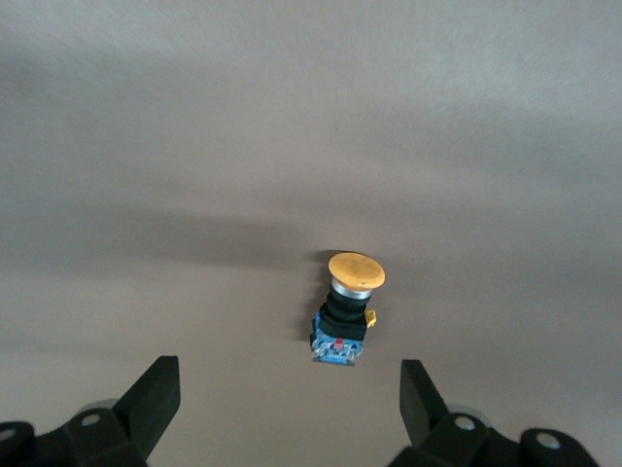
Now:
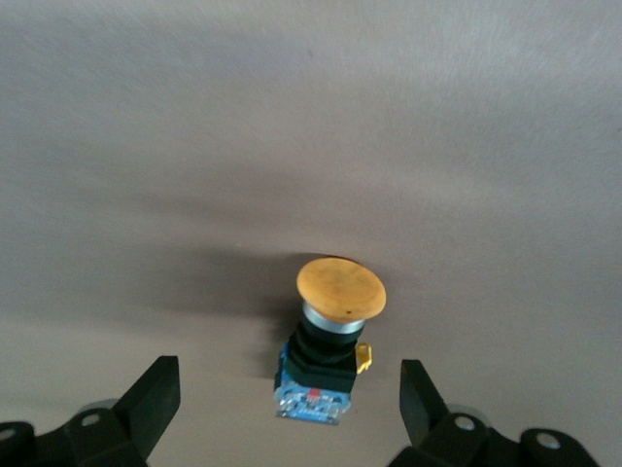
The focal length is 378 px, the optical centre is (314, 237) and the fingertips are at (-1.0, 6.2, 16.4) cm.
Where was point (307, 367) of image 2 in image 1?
[334, 323]
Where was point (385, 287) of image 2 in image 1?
[385, 270]
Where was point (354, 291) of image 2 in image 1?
[364, 270]
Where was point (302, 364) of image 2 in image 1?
[330, 321]
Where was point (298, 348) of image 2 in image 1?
[328, 311]
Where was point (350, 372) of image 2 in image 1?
[363, 326]
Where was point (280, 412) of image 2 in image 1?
[315, 357]
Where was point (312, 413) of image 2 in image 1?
[337, 357]
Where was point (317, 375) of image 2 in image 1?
[341, 328]
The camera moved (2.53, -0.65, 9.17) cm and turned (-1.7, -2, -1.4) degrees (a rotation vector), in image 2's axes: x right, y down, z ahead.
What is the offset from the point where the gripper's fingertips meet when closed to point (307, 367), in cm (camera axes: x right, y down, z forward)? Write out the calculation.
Same point in image 1: (334, 323)
Lens distortion: small
With the camera's turn undone = (334, 323) rotated by (1.7, 2, 1.4) degrees = (345, 312)
Disparity in y = 312 - 367 = -55 px
Pixels from centre = 312 - 237 = 75 px
Depth = (focal length × move down - pixels from centre × move ahead) / disparity = (378 × (-0.65) - 75 × 9.17) / (-55) = (-245.7 - 687.75) / (-55) = -933.45 / (-55) = 17.0 cm
Right of the camera = (x - centre x) × depth / focal length = (307 - 314) × 17.0 / 378 = -0.3 cm
Down from the camera = (y - centre y) × depth / focal length = (367 - 237) × 17.0 / 378 = 5.8 cm
Offset = (right, down, depth) - fingertips = (-0.3, 5.8, 17.0) - (-1.0, 6.2, 16.4) = (0.7, -0.4, 0.6) cm
Between the fingers? maybe
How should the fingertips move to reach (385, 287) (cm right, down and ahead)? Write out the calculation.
Same point in image 1: (385, 270)
Lens distortion: small
With the camera's turn undone = (385, 270) rotated by (1.7, 2, 1.4) degrees = (398, 261)
Disparity in y = 261 - 287 = -26 px
Pixels from centre = 261 - 237 = 24 px
Depth = (focal length × move down - pixels from centre × move ahead) / disparity = (378 × (-0.65) - 24 × 9.17) / (-26) = (-245.7 - 220.08) / (-26) = -465.78 / (-26) = 17.9 cm
Right of the camera = (x - centre x) × depth / focal length = (385 - 314) × 17.9 / 378 = 3.4 cm
Down from the camera = (y - centre y) × depth / focal length = (287 - 237) × 17.9 / 378 = 2.4 cm
Offset = (right, down, depth) - fingertips = (3.4, 2.4, 17.9) - (-1.0, 6.2, 16.4) = (4.4, -3.8, 1.5) cm
Between the fingers? no
